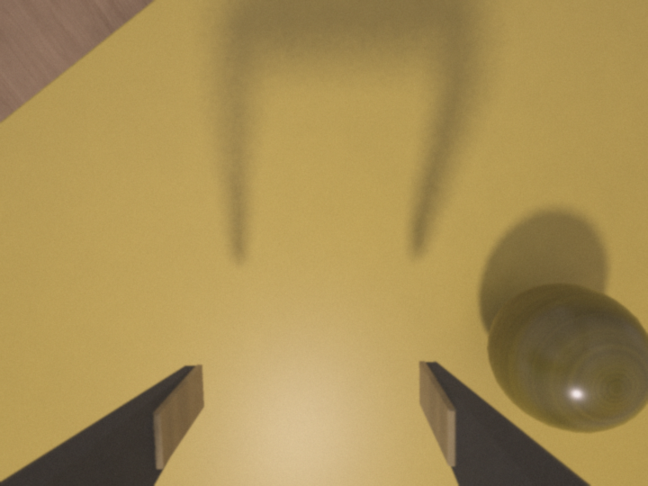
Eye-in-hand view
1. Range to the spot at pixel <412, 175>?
20.5 cm
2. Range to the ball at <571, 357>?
15.2 cm
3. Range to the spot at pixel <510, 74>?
19.8 cm
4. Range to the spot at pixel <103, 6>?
107.6 cm
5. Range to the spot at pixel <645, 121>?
20.0 cm
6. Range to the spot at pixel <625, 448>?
22.2 cm
